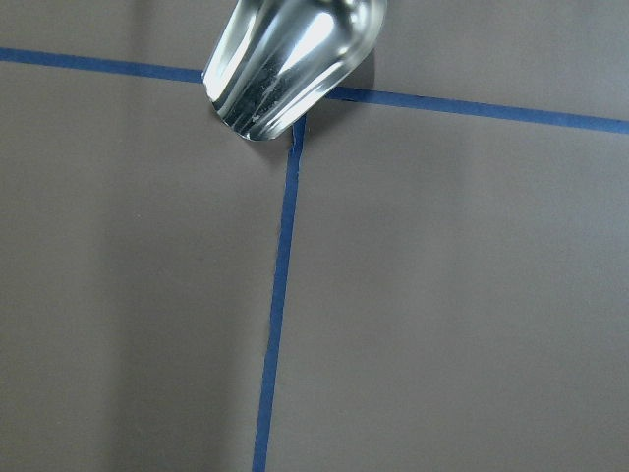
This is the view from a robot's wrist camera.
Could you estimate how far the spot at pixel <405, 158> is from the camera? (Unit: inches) roughly 13.8 in
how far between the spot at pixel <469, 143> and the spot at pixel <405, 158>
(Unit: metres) roughly 0.051 m
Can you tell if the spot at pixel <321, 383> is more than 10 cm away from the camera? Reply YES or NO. YES
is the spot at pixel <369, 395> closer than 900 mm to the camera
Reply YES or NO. YES
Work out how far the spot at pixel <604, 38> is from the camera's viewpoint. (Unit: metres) roughly 0.351 m
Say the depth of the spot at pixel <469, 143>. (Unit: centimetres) roughly 35.0 cm
